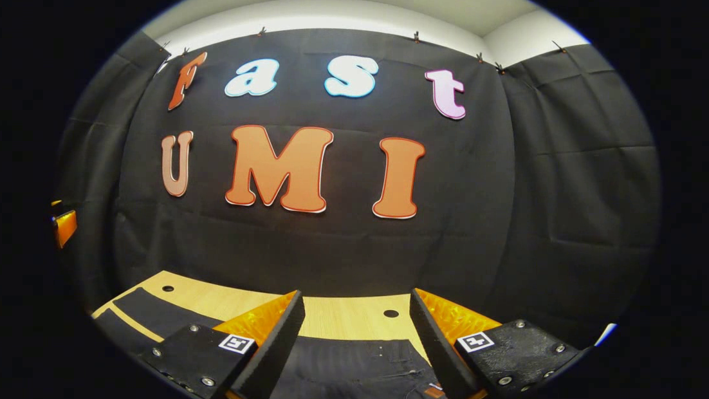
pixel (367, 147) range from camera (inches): 27.0
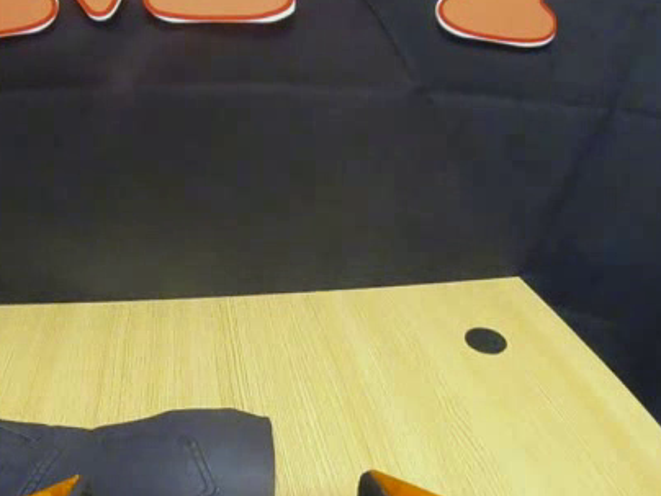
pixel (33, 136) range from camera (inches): 20.6
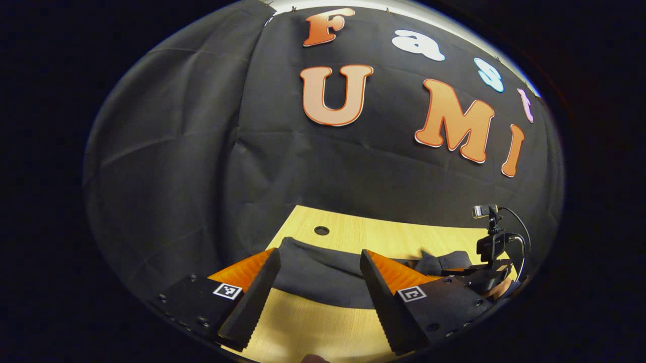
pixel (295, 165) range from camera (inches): 24.3
